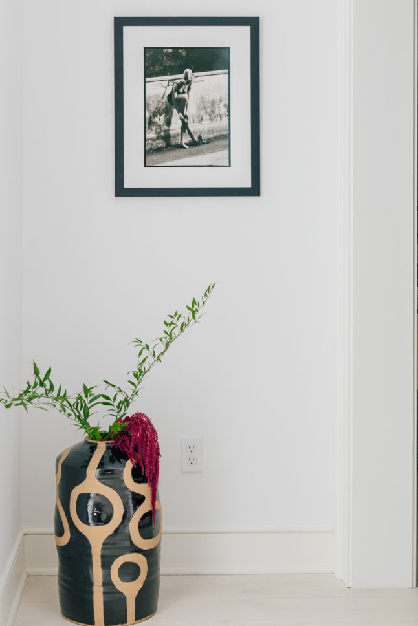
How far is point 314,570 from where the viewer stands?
283 cm

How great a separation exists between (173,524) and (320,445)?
0.58 m

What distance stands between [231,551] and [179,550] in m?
0.18

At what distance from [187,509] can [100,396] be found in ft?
1.94

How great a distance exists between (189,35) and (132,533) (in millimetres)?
1636

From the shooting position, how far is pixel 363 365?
2658 mm

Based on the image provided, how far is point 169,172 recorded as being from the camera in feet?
8.87

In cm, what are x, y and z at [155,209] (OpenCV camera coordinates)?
(-18, -36, 272)

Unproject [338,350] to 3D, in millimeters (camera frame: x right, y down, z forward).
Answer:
(447, 127, 2766)

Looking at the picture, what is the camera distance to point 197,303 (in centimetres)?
269

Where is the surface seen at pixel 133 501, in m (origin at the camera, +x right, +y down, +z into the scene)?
(-0.22, 0.55, 2.35)

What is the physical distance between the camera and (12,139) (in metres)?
2.47

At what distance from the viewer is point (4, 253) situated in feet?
7.65

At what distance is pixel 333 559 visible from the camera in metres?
2.83

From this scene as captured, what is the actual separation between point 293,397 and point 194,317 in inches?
19.6

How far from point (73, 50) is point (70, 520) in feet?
5.07

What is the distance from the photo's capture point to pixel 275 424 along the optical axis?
2.81 metres

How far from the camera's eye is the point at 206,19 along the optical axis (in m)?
2.66
